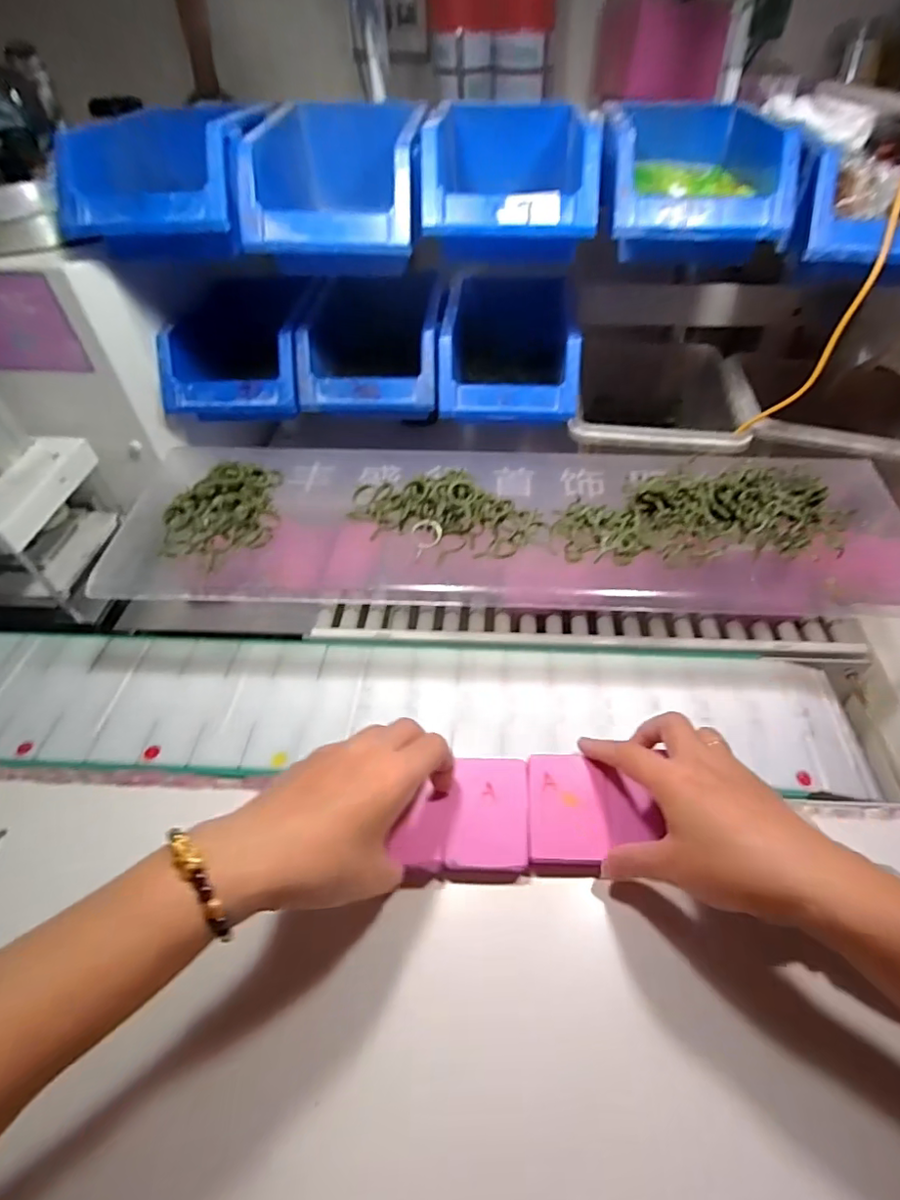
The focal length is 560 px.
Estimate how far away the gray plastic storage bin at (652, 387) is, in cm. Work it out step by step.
Endpoints: (579, 396), (759, 408)
Actual size ~ 18.7 cm
Size in the image = sqrt((759 - 579)**2 + (408 - 396)**2) = 180 px
Depth = focal length * actual size / size in the image = 560 * 18.7 / 180 = 58.2 cm
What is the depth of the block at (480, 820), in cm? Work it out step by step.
Endpoints: (485, 759), (485, 881)
Actual size ~ 8.2 cm
Size in the image = 881 - 759 = 122 px
Depth = focal length * actual size / size in the image = 560 * 8.2 / 122 = 37.6 cm
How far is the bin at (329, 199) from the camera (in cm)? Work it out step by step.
Endpoints: (235, 188), (412, 188)
Actual size ~ 14.4 cm
Size in the image = 412 - 235 = 177 px
Depth = focal length * actual size / size in the image = 560 * 14.4 / 177 = 45.6 cm
